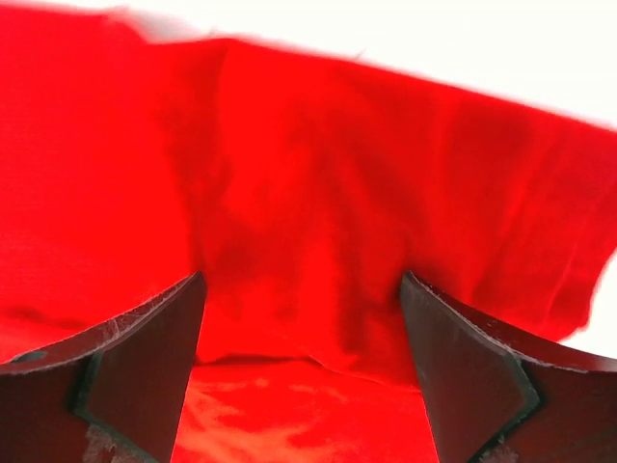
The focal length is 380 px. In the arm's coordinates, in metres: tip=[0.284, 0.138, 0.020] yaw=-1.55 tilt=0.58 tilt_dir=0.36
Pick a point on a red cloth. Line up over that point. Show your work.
Red cloth: pixel (301, 177)
Where the gripper would land: (301, 285)
Offset right in the image ≈ 0.000 m
Offset up in the image ≈ 0.042 m
Image right, in the arm's axes = (cos(yaw), sin(yaw)) = (cos(-1.55), sin(-1.55)) = (0.021, -1.000)
Image up, in the arm's axes = (-sin(yaw), cos(yaw)) = (1.000, 0.021)
Move = offset right · image right + offset up · image up = 0.000 · (0.021, -1.000) + 0.042 · (1.000, 0.021) = (0.042, 0.001) m
Target = tip + move = (0.284, 0.138) + (0.042, 0.001) = (0.326, 0.139) m
Length of the move = √(0.042² + 0.001²) = 0.042 m
Already lined up (within 0.02 m)? 0.042 ≥ 0.02, so no
